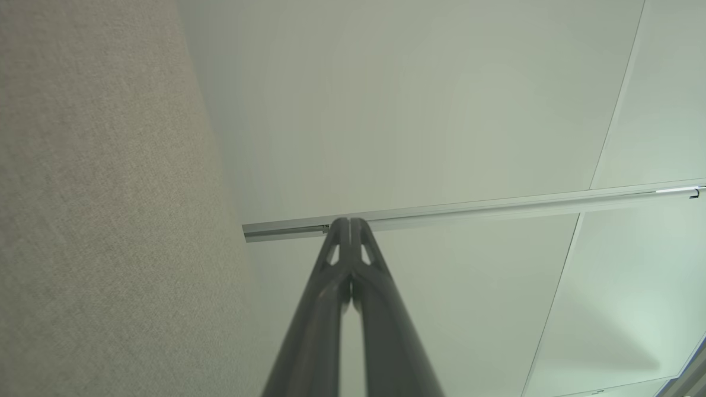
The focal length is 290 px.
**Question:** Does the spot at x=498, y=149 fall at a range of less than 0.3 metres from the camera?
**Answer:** no

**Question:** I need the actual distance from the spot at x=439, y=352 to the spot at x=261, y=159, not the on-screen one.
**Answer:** Looks like 973 millimetres.

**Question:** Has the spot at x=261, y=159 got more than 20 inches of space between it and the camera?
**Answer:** yes

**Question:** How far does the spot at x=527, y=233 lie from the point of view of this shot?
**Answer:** It's roughly 915 millimetres from the lens.

